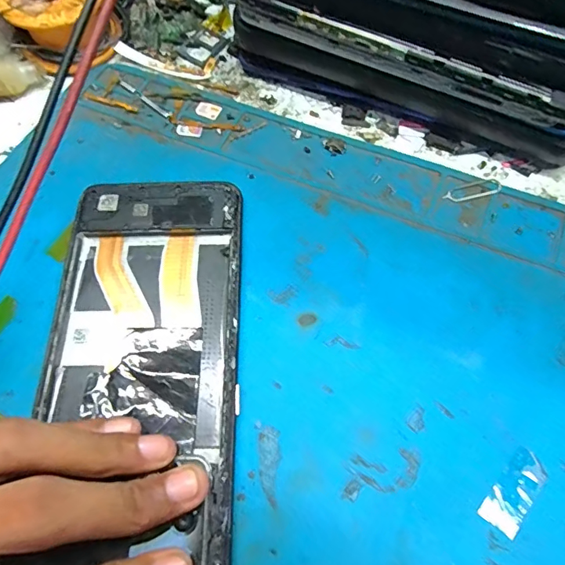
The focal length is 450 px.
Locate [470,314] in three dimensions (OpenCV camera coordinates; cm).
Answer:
(7.3, 1.2, 17.6)

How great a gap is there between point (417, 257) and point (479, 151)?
0.218ft

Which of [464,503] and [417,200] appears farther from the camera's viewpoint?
[417,200]

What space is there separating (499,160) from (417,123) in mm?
42

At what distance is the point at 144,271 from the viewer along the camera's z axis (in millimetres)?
188

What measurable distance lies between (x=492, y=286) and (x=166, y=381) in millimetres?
132

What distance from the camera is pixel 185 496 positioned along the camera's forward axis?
0.139m

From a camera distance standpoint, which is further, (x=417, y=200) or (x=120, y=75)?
(x=120, y=75)

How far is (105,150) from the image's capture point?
0.724 feet

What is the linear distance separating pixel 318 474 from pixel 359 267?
8.2 centimetres

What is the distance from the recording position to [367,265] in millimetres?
189

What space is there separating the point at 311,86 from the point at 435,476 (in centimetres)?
18.3

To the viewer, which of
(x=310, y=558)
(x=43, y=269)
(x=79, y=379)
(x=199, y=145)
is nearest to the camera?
(x=310, y=558)

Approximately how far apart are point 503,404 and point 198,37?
0.779ft

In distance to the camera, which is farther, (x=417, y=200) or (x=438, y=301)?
(x=417, y=200)

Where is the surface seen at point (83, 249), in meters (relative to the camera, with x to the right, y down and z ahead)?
(-0.084, -0.014, 0.192)

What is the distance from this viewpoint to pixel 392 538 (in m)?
0.147

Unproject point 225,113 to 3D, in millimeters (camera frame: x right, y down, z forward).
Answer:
(-29, -85, 228)

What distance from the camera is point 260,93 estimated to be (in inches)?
9.26

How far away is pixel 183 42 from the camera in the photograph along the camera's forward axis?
0.825ft

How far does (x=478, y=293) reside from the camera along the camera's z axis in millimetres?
180

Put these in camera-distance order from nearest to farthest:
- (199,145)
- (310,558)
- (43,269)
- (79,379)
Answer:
(310,558) < (79,379) < (43,269) < (199,145)

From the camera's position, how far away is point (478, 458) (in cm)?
15.7
